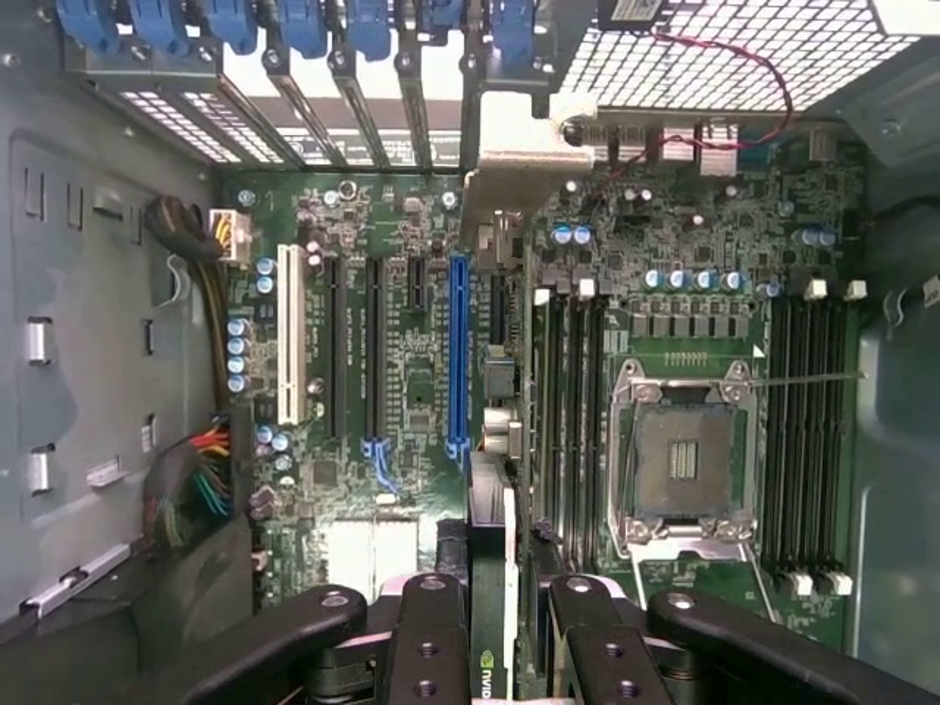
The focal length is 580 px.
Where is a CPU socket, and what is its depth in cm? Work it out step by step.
Location: (682, 457)
Edge pixels: (608, 457), (755, 457)
Apparent size = 755 - 608 = 147 px
Actual size: about 7.7 cm
Distance from the camera = focal length * actual size / apparent size = 580 * 7.7 / 147 = 30.4 cm
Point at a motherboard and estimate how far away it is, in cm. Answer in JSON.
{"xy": [406, 426], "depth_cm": 29.2}
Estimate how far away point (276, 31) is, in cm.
17.1
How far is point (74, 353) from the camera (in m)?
0.185
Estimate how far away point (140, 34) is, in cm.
16.5
